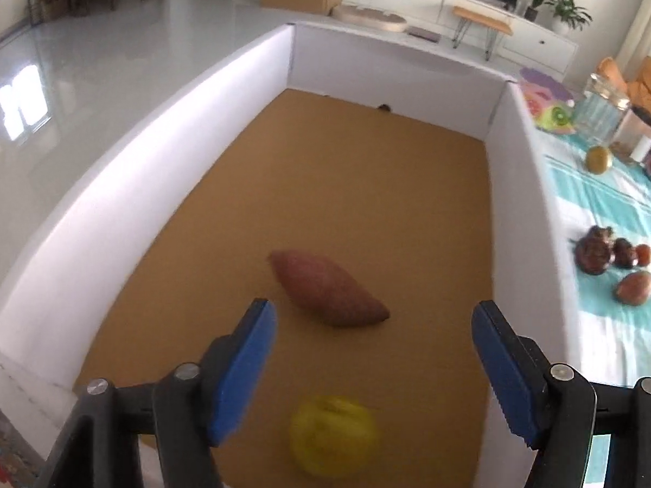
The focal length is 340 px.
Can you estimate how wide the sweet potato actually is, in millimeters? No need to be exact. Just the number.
38
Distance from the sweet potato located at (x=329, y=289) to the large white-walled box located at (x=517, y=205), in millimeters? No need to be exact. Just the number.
171
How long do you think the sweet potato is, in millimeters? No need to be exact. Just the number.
89
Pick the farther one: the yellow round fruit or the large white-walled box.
large white-walled box
